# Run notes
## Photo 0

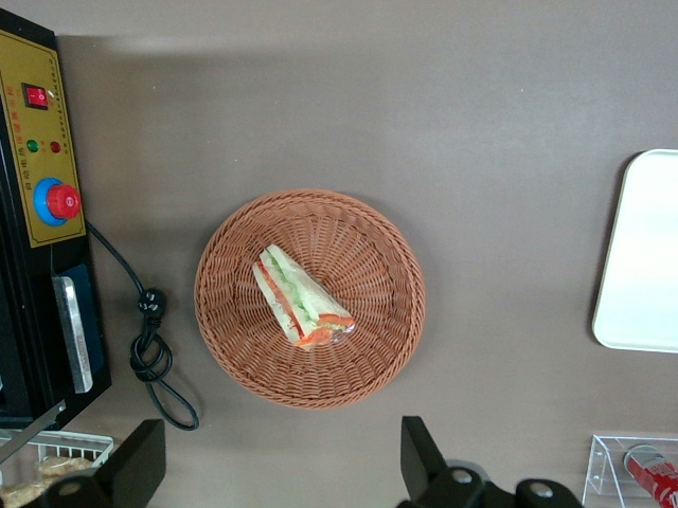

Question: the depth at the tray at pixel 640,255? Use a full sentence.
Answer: Measured from the camera, the tray at pixel 640,255 is 537 mm away.

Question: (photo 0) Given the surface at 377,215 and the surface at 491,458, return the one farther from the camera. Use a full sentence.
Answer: Looking at the surface at 377,215 and the surface at 491,458, the one further back is the surface at 491,458.

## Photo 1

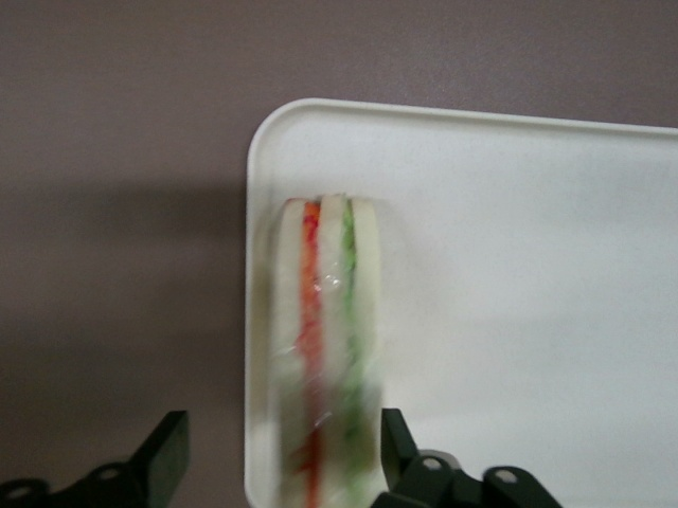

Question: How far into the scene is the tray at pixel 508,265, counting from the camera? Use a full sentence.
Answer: The camera sees the tray at pixel 508,265 at a depth of 245 mm.

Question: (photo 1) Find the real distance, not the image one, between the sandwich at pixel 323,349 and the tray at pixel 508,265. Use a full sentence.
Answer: The sandwich at pixel 323,349 and the tray at pixel 508,265 are 141 mm apart.

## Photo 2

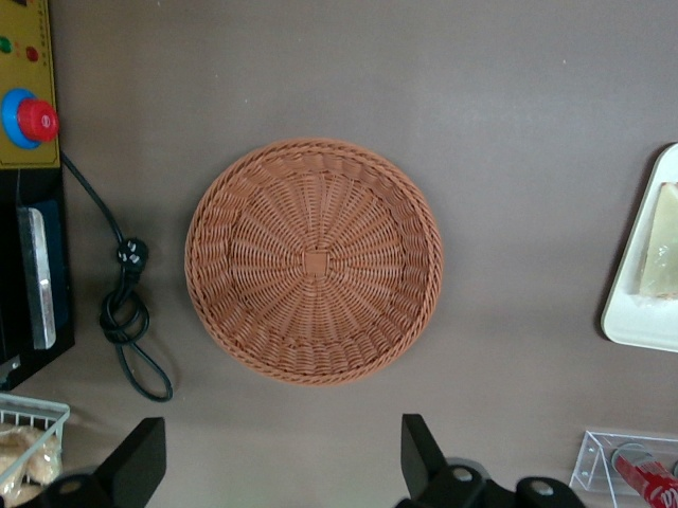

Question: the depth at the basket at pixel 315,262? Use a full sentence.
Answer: The basket at pixel 315,262 is at a depth of 511 mm.

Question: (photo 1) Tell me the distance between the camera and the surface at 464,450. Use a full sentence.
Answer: The range from the camera to the surface at 464,450 is 271 mm.

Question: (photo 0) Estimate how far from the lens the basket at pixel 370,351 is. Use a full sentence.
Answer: From the lens, the basket at pixel 370,351 is about 558 mm away.

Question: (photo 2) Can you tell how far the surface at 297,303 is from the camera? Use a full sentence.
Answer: Along the camera's viewing axis, the surface at 297,303 is 521 mm out.

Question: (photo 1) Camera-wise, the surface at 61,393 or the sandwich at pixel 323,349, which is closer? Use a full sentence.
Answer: Of the surface at 61,393 and the sandwich at pixel 323,349, nearest the camera position is the sandwich at pixel 323,349.

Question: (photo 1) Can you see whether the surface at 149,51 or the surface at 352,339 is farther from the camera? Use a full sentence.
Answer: In terms of distance to the camera, between the surface at 149,51 and the surface at 352,339 the larger belongs to the surface at 149,51.

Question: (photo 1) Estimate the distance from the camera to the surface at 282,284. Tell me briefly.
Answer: The depth at the surface at 282,284 is 167 mm.

